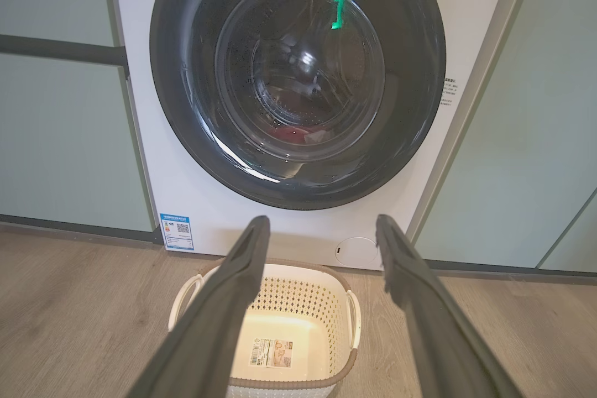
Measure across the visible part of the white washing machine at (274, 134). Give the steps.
Actual size ≈ 61.9 cm
Opposite edges: (140, 134), (445, 134)
Size in the image = 445 - 140 = 305 px
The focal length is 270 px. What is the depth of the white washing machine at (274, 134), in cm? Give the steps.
Depth = focal length · actual size / size in the image = 270 · 61.9 / 305 = 54.8 cm
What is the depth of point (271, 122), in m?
0.558
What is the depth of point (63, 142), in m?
0.549
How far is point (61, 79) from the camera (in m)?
0.480
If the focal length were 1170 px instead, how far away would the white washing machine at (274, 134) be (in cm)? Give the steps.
Depth = focal length · actual size / size in the image = 1170 · 61.9 / 305 = 237.5 cm
